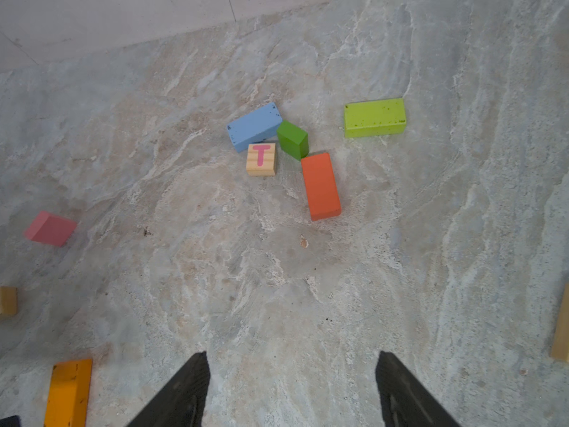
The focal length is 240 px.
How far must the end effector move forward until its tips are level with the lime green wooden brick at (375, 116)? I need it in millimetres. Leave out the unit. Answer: 211
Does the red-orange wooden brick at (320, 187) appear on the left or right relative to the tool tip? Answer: right
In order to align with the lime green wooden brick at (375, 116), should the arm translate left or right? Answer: right
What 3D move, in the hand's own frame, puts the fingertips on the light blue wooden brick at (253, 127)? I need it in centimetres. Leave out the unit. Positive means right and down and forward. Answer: (-3.9, -6.3, 22.6)
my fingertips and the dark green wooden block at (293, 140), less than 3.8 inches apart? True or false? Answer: False.
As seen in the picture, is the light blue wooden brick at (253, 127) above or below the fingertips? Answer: Above.
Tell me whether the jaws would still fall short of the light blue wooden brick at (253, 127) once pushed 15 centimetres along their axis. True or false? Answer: True.
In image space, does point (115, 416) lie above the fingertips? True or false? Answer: False.
